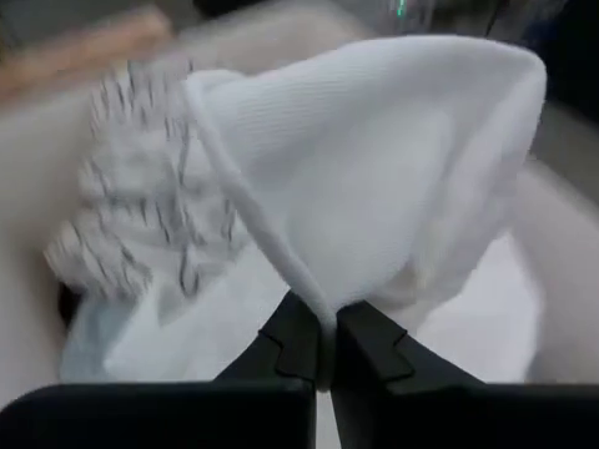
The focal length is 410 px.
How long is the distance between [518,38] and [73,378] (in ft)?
8.167

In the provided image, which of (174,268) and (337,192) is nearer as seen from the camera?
(337,192)

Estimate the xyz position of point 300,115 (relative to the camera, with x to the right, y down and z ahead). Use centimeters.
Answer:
(0.0, -2.5, 9.2)

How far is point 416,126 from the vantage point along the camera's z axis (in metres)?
0.107

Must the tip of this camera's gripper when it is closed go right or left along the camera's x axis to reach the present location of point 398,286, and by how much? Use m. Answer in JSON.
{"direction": "right", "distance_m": 0.022}

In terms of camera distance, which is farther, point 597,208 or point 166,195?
point 597,208

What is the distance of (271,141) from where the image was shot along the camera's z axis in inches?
3.59

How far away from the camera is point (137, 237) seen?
0.238 m

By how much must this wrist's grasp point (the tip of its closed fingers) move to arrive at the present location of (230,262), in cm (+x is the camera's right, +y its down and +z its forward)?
(-4.3, 0.1, 10.6)

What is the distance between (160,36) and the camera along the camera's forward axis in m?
0.625

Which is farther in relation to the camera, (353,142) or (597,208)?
(597,208)

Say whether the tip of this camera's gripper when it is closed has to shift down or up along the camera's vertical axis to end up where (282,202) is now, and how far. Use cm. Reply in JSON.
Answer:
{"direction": "up", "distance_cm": 2.4}

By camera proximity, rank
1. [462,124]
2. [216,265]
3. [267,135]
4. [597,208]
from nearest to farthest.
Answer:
[267,135]
[462,124]
[216,265]
[597,208]

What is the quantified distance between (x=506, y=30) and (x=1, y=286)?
2.493 meters

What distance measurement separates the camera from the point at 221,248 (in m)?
0.221

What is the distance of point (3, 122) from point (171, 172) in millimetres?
110

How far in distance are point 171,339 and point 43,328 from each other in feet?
0.421

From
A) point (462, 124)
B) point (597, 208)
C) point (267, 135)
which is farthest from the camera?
point (597, 208)

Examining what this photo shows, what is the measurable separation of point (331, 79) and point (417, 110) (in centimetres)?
2.7

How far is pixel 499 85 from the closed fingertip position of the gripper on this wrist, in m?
0.077

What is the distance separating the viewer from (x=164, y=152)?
24.8 centimetres

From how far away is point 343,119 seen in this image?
9.8 cm

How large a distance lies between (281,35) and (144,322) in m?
0.234

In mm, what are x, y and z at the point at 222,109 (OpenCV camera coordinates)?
(-17, -26, 90)

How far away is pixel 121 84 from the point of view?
0.875 feet

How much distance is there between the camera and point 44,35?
1770 mm

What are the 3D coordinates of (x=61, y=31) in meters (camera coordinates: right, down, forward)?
(-1.085, -0.879, 1.793)
